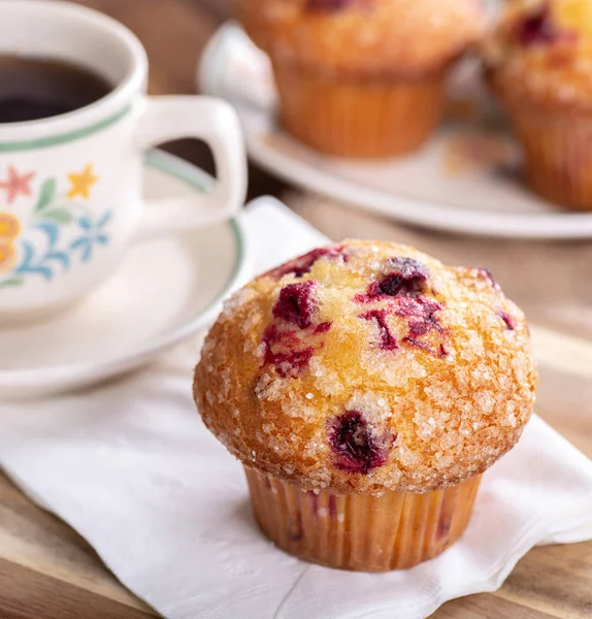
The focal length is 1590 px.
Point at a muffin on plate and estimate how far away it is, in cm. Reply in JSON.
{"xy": [367, 398], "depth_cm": 39.6}
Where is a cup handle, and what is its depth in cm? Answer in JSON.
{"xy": [222, 148], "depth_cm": 49.6}
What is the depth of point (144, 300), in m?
0.514
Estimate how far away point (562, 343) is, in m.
0.498
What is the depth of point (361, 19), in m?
0.591
